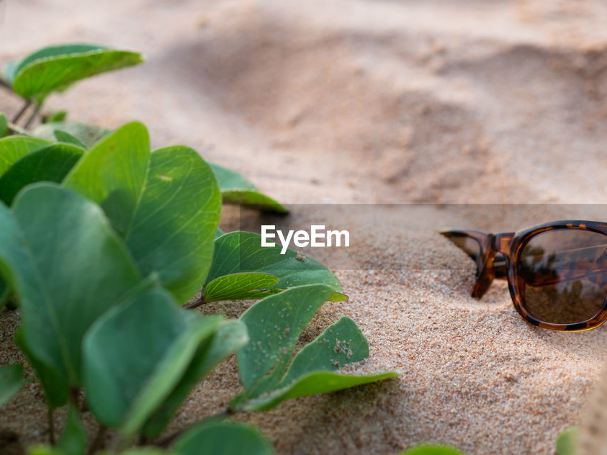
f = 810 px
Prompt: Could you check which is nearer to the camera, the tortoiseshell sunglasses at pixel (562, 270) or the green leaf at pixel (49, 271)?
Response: the green leaf

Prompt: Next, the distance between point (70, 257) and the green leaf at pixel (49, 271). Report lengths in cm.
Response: 1.0 centimeters

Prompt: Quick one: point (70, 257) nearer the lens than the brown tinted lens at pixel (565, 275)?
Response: yes

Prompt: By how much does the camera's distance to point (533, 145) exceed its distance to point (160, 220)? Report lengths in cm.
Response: 30.8 centimeters

